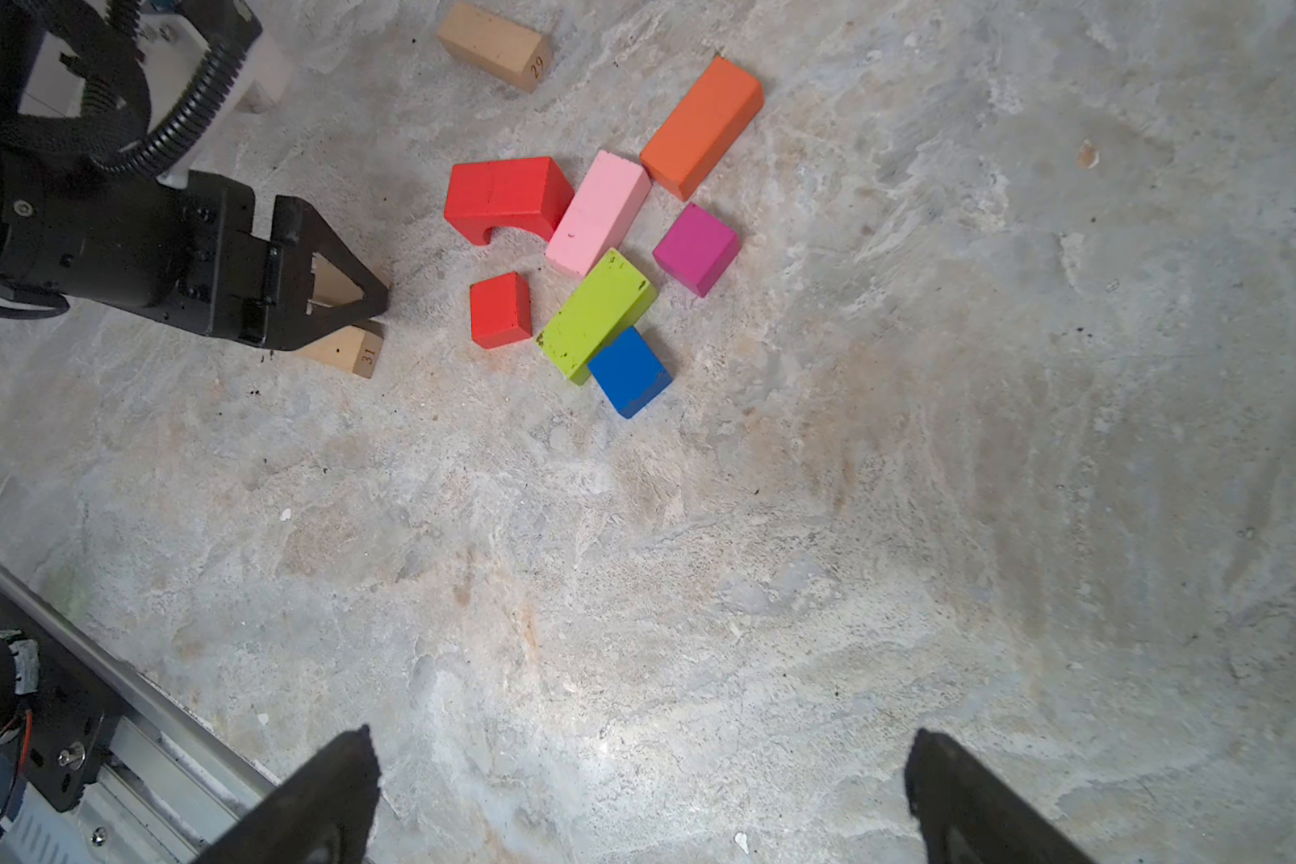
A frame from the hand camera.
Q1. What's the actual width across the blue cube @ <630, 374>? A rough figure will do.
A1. about 3 cm

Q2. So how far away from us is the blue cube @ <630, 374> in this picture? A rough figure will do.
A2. about 26 cm

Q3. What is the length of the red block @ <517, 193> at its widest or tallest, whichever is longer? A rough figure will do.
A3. about 7 cm

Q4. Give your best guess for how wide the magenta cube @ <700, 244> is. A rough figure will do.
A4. about 3 cm

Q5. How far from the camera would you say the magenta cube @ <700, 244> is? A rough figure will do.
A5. about 26 cm

